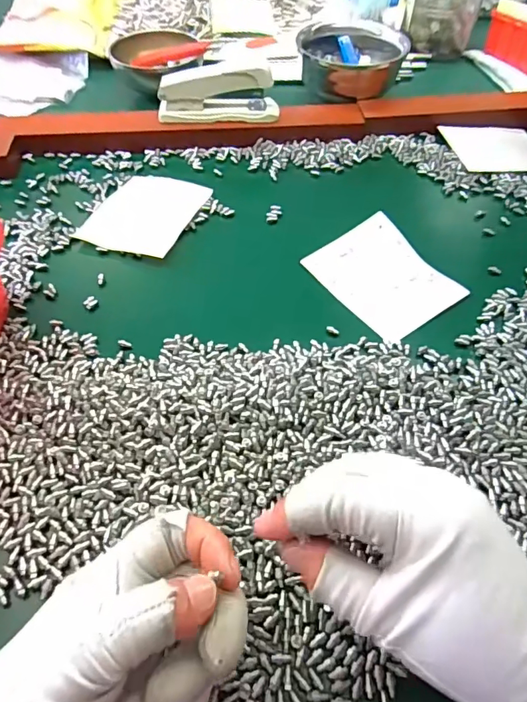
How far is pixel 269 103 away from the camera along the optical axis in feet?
1.676

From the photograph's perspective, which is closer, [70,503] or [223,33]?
[70,503]

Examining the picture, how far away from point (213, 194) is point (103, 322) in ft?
0.592

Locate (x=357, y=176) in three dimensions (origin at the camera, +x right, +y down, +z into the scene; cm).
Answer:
(9.7, -18.1, 49.5)

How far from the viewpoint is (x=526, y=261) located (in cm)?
40.9

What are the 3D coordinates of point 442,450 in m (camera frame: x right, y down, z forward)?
(0.111, 0.062, 0.295)

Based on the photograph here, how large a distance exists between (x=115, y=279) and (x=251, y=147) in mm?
225

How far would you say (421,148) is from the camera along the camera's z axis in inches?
20.17

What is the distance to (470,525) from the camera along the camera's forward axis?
177 mm

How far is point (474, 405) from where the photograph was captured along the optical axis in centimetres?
32.1

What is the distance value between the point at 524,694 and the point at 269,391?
194 millimetres

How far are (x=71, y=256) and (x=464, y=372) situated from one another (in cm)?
33.5

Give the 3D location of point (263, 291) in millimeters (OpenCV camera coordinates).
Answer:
(0, -49, 390)

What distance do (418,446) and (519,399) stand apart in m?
0.087

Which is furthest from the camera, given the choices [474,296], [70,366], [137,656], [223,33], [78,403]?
[223,33]

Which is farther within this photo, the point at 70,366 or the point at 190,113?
the point at 190,113

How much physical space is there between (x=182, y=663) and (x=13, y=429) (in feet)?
0.629

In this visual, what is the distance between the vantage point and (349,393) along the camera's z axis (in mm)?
315

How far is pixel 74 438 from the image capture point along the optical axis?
11.64 inches

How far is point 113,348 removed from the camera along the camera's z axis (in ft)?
1.147

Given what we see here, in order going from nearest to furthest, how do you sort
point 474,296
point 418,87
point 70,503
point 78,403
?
1. point 70,503
2. point 78,403
3. point 474,296
4. point 418,87

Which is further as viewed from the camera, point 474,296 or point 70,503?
point 474,296

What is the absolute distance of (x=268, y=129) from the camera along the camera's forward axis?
1.682ft
